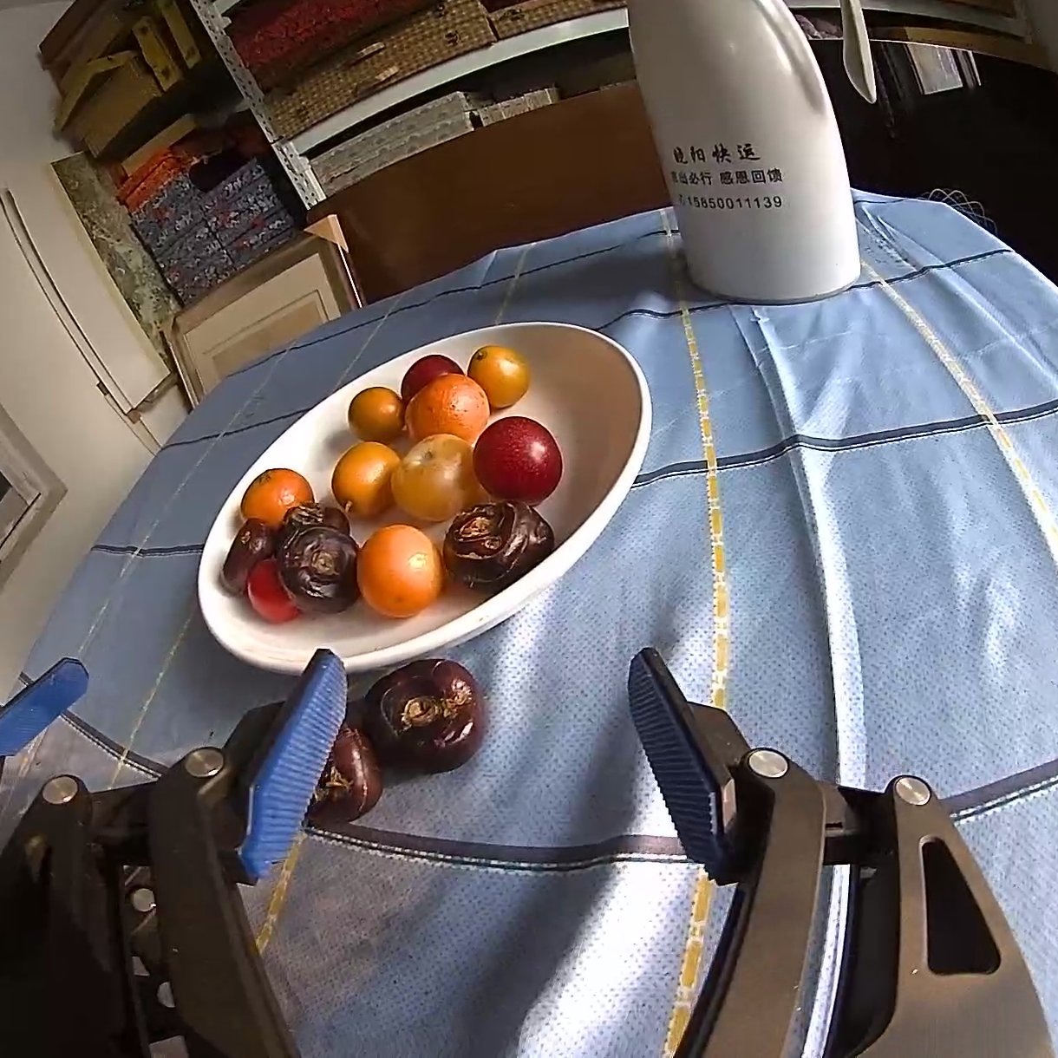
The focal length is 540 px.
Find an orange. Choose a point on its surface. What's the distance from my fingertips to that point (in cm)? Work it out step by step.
Where the fingertips would meet: at (494, 669), depth: about 12.9 cm
Orange: at (401, 578), depth: about 20.3 cm
Forward = object depth - fingertip depth = 20.3 - 12.9 = 7.4 cm
Right of the fingertips: about -3.5 cm
Down from the fingertips: about -1.5 cm
Straight-line distance = sqrt(forward^2 + right^2 + down^2) = sqrt(7.4^2 + (-3.5)^2 + (-1.5)^2) = 8.3 cm
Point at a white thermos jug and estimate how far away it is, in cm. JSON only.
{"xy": [743, 124], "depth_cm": 22.4}
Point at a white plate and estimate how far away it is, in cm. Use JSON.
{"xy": [589, 394], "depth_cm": 27.4}
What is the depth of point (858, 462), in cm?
19.1
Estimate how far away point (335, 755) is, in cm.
16.5
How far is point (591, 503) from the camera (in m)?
0.22
